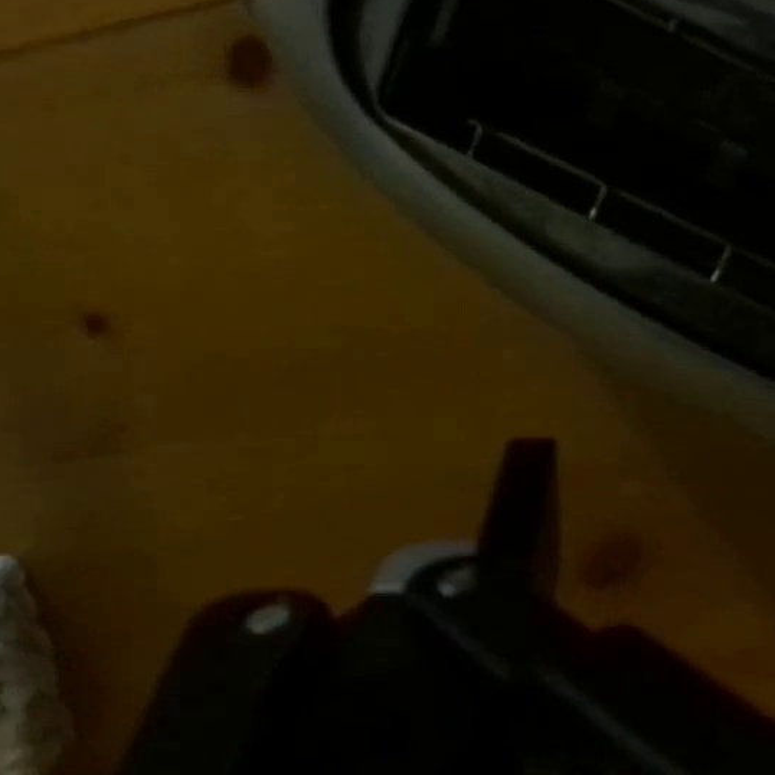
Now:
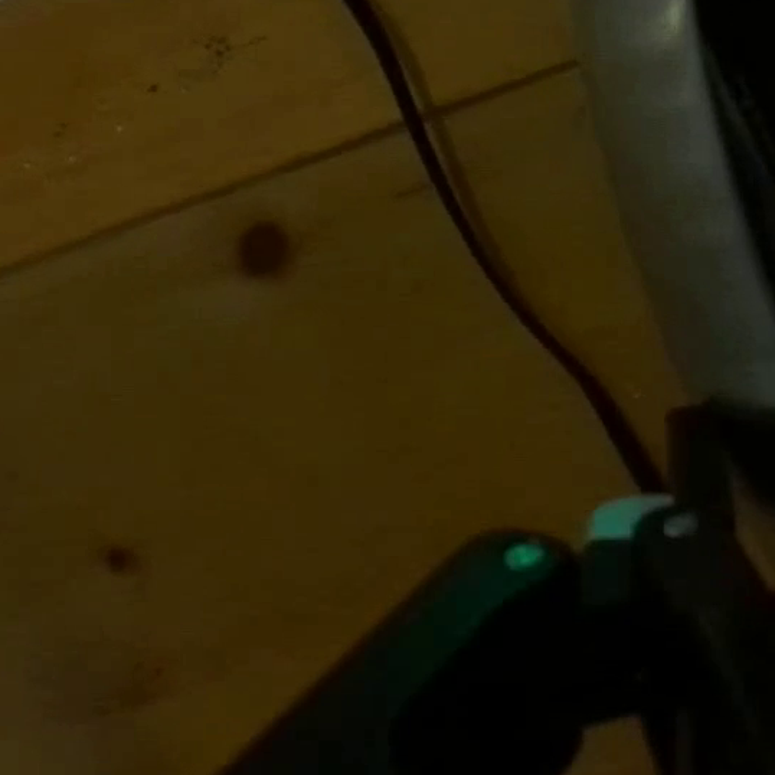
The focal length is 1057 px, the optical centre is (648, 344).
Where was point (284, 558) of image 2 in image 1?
[240, 342]
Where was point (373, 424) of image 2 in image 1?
[330, 233]
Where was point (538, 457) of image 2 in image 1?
[471, 281]
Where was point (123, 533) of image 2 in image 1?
[100, 303]
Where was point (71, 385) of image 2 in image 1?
[65, 164]
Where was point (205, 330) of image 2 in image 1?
[189, 129]
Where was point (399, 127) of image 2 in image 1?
out of view
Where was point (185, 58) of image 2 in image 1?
out of view
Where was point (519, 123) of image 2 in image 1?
out of view
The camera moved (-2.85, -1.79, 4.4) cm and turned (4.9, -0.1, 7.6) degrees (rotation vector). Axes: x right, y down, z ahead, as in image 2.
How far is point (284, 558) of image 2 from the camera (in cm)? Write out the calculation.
In image 1: (240, 342)
Lens distortion: small
Corrected for the turn = (240, 342) rotated by (-4.9, 0.1, -7.6) degrees = (249, 487)
Parallax in y = 487 - 558 = -71 px
Pixels from centre = 487 - 344 = 143 px
Depth = (focal length * move down - pixels from centre * move ahead) / parallax = (1057 * (-1.79) - 143 * 4.4) / (-71) = (-1892.03 - 629.2) / (-71) = -2521.23 / (-71) = 35.5 cm
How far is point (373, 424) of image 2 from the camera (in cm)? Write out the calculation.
In image 1: (330, 233)
Lens distortion: small
Corrected for the turn = (330, 233) rotated by (-4.9, 0.1, -7.6) degrees = (327, 366)
Parallax in y = 366 - 424 = -58 px
Pixels from centre = 366 - 344 = 22 px
Depth = (focal length * move down - pixels from centre * move ahead) / parallax = (1057 * (-1.79) - 22 * 4.4) / (-58) = (-1892.03 - 96.8) / (-58) = -1988.83 / (-58) = 34.3 cm
